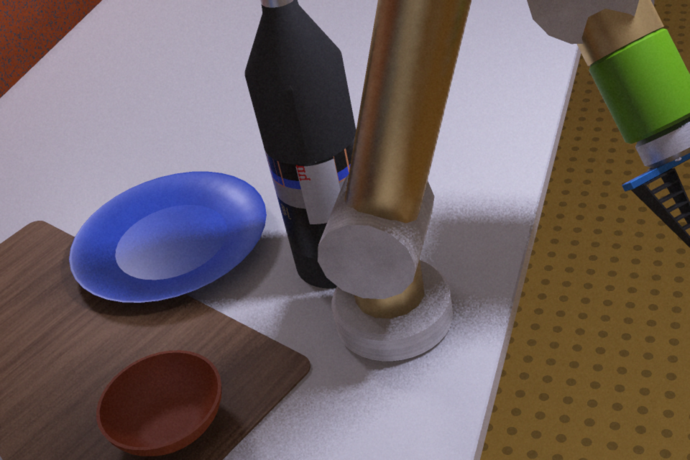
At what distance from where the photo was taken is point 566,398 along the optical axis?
1.841 meters

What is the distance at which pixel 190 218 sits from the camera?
3.458 ft

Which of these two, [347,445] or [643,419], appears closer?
[347,445]

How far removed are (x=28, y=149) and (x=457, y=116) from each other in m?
0.572

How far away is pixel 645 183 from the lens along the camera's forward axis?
2.367ft

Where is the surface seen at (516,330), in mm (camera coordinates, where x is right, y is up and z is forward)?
(369, -216, 2003)

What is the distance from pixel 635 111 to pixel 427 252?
0.970 feet

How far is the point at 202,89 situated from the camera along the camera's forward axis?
1.293 meters

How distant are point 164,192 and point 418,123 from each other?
47.5 centimetres

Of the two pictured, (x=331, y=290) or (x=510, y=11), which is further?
(x=510, y=11)

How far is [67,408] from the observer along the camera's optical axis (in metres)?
0.865

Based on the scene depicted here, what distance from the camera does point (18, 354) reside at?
3.061 feet

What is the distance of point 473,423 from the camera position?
2.554 feet

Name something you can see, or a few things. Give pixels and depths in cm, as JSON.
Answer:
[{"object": "bowl", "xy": [159, 403], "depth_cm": 84.5}]

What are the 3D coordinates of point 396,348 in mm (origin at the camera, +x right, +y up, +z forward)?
(46, -106, 832)

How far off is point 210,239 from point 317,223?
0.599 ft

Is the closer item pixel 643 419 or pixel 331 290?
pixel 331 290

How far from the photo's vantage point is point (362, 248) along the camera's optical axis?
2.531 ft
